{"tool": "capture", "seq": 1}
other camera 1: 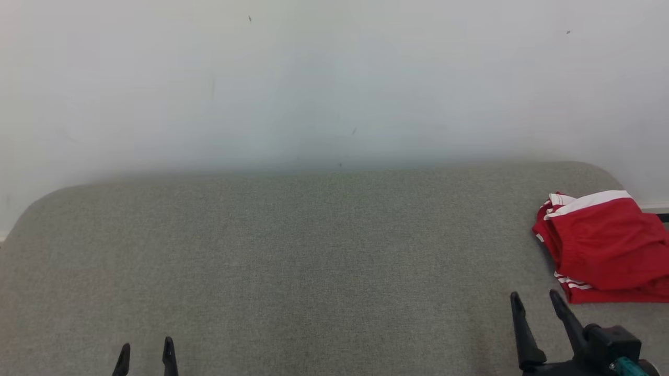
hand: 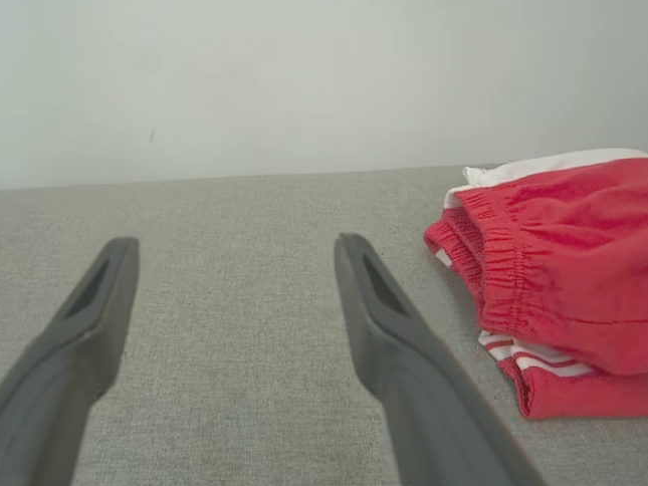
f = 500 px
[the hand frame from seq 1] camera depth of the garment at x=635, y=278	24.5 centimeters
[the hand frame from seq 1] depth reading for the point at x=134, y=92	57.9 centimeters
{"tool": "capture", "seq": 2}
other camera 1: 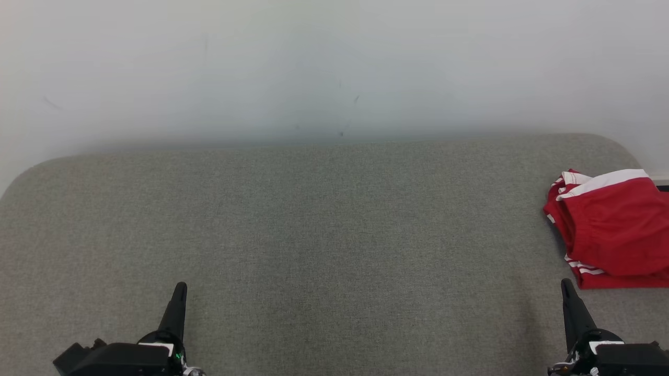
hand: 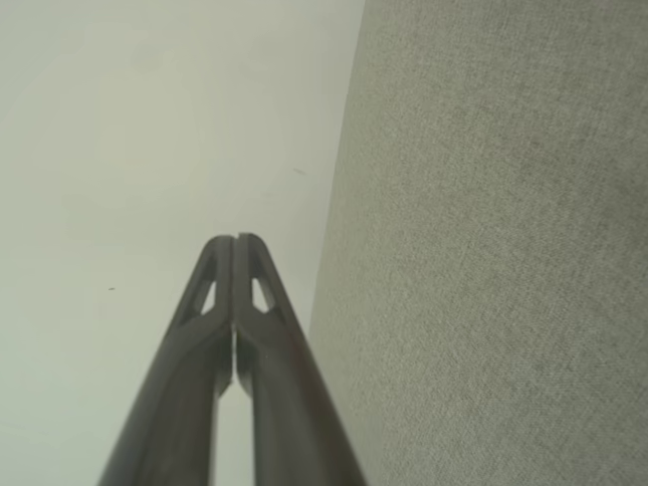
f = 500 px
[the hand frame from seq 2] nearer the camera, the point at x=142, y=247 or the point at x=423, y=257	the point at x=423, y=257
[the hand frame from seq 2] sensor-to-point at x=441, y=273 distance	27.6 centimeters
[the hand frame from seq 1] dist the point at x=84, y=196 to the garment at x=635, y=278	41.7 centimeters
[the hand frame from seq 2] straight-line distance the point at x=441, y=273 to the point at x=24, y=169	50.4 centimeters
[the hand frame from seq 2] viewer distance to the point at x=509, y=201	22.6 centimeters
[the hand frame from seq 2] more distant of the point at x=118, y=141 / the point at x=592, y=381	the point at x=118, y=141
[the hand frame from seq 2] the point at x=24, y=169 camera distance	54.0 centimeters
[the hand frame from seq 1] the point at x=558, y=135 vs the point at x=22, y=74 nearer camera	the point at x=22, y=74
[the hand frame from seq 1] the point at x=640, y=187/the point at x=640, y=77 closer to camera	the point at x=640, y=187
